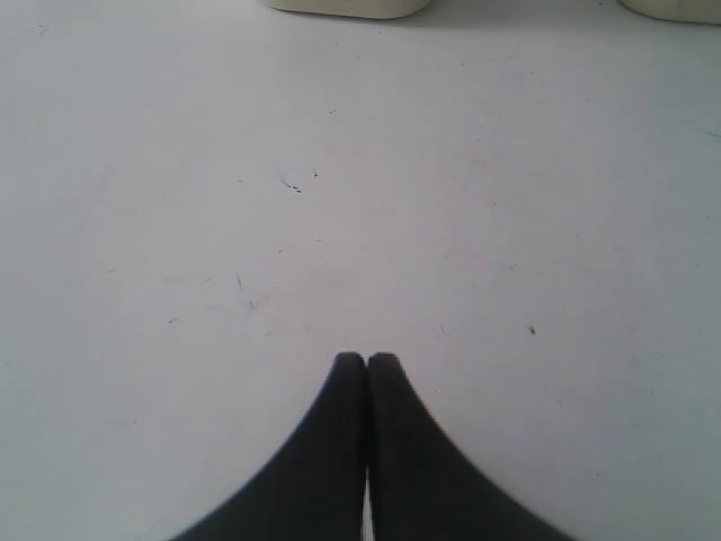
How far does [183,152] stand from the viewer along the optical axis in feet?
1.10

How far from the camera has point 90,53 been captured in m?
0.41

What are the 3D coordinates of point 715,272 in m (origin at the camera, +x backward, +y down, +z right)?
(-0.280, 0.013, 0.179)

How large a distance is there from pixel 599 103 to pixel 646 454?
245mm

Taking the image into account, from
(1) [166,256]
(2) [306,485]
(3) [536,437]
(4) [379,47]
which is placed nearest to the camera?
(2) [306,485]

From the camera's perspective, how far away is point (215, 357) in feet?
0.79

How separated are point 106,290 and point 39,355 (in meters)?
0.04

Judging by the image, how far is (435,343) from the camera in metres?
0.25

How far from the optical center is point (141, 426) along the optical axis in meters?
0.22

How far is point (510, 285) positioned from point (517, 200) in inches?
2.49

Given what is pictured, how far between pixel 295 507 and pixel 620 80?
410mm

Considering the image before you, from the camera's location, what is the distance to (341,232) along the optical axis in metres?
0.29

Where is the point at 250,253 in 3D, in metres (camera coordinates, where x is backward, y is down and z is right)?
(-0.282, 0.004, -0.055)

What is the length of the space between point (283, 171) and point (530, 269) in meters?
0.15

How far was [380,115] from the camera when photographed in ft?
1.20

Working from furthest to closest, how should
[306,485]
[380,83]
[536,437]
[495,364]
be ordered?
[380,83] > [495,364] > [536,437] > [306,485]

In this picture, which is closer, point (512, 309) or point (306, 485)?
point (306, 485)

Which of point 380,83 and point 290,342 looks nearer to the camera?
point 290,342

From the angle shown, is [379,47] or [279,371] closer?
[279,371]

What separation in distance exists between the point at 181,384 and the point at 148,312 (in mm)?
43

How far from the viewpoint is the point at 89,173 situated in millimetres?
321

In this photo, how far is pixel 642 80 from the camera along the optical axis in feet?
1.30

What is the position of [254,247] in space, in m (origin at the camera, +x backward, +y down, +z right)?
(-0.284, 0.001, -0.054)
